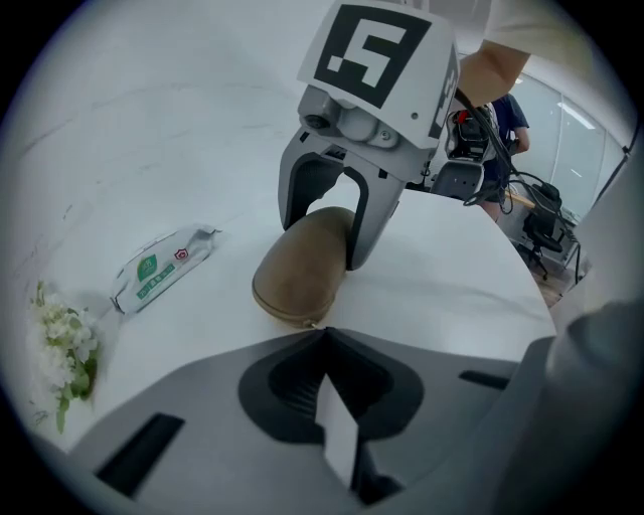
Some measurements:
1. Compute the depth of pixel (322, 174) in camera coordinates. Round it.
About 16 cm from the camera.
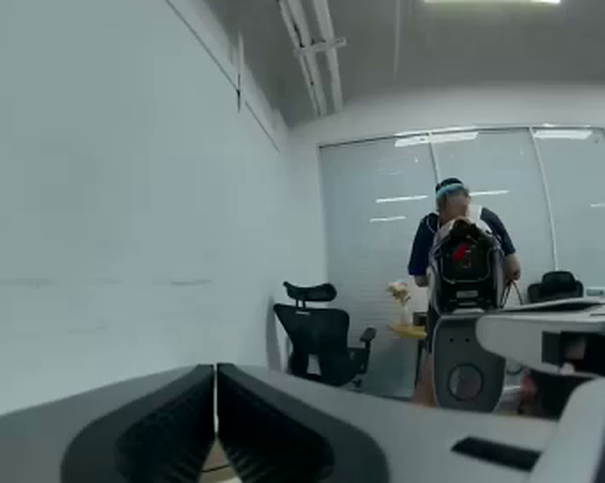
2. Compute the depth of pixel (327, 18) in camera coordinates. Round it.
About 147 cm from the camera.
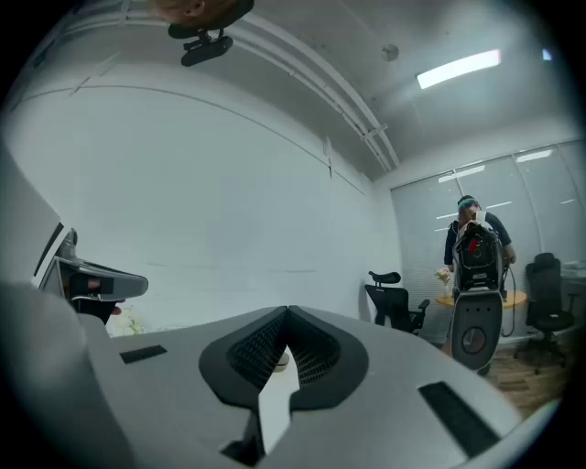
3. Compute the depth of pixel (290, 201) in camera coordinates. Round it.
About 94 cm from the camera.
